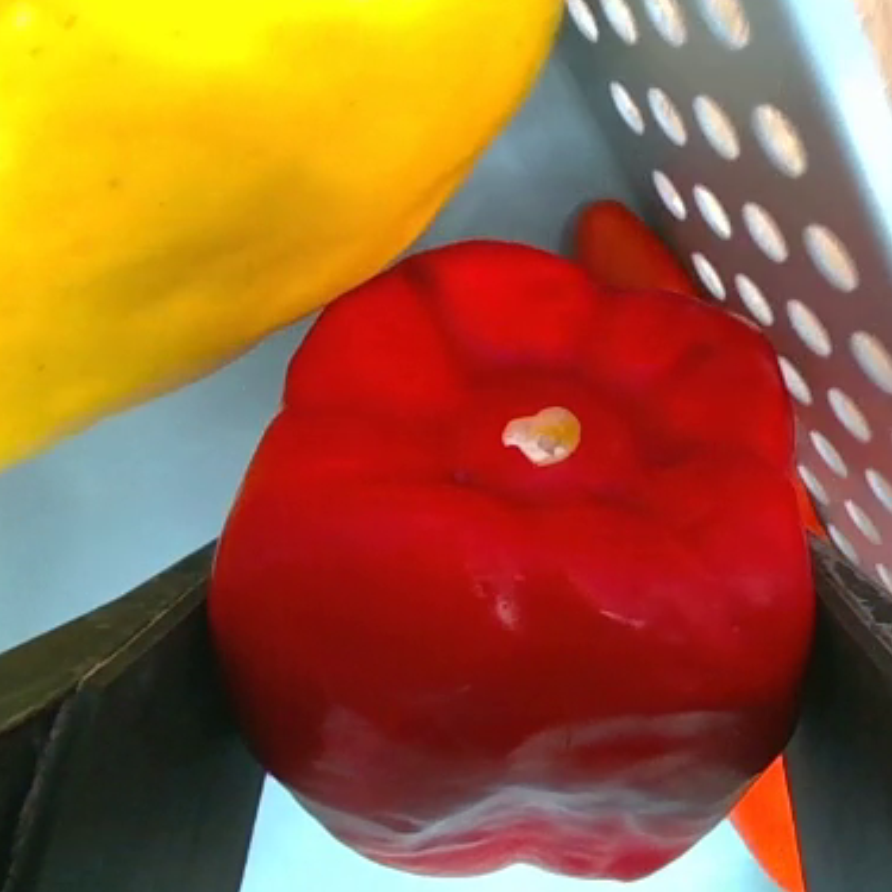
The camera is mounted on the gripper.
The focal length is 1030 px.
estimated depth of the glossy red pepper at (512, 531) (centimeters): 10
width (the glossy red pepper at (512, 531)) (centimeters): 6
